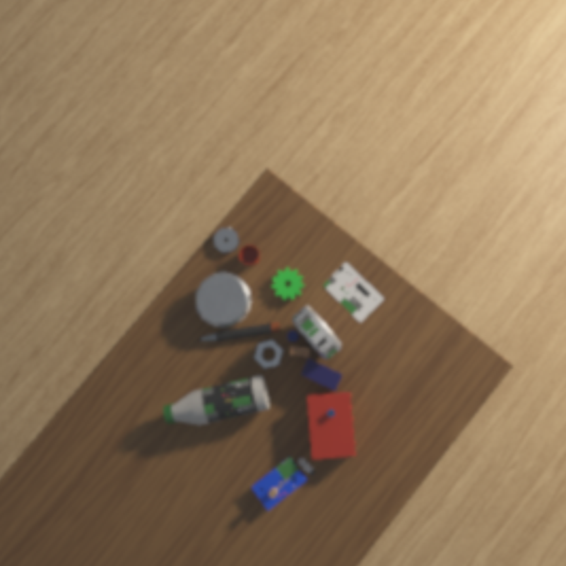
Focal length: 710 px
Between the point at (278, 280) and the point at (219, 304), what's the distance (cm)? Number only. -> 10
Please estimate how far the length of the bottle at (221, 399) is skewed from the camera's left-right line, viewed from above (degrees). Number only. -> 12
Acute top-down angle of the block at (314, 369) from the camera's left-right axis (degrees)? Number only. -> 25
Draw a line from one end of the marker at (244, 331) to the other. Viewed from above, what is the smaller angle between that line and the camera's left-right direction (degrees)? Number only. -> 9
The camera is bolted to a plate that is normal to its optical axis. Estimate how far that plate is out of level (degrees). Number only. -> 8
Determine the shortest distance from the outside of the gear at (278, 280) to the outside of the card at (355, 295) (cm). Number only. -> 3
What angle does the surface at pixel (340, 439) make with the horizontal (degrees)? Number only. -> 0
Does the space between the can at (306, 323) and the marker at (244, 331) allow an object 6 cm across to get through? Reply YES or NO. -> NO
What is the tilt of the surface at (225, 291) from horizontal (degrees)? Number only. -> 0
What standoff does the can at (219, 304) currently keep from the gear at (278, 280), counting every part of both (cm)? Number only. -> 4
